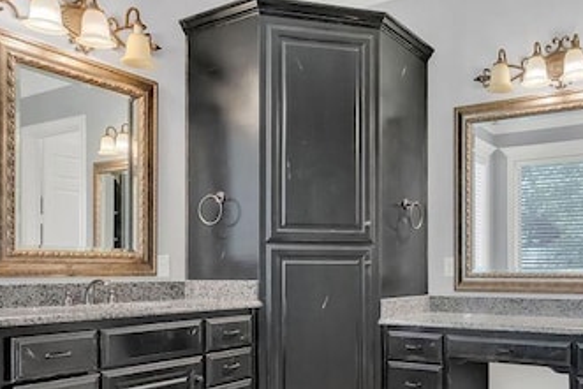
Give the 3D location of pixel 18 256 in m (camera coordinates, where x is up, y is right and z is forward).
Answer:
(-0.28, -1.18, 2.85)

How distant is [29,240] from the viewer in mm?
2908

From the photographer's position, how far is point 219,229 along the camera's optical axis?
345 centimetres

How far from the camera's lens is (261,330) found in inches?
126

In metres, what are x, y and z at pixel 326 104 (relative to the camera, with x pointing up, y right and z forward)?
(0.49, 0.20, 3.37)

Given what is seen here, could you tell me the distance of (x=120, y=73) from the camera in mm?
3357

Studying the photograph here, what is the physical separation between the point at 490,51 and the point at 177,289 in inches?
91.4

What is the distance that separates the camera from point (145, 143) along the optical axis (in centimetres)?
346

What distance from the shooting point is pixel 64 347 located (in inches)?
95.2

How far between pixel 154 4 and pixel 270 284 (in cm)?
167

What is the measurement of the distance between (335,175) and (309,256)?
0.47 meters

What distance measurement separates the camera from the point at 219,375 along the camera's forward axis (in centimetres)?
299

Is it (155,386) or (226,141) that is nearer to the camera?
(155,386)

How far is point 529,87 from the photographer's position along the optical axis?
3.41m

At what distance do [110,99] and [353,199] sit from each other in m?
1.36

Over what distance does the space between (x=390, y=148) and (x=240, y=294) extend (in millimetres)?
1184

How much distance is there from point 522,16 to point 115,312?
273 centimetres

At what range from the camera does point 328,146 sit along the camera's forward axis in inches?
132

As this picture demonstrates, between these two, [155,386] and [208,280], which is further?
[208,280]

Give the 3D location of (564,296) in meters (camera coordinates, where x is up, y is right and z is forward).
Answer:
(-0.57, 1.53, 3.17)
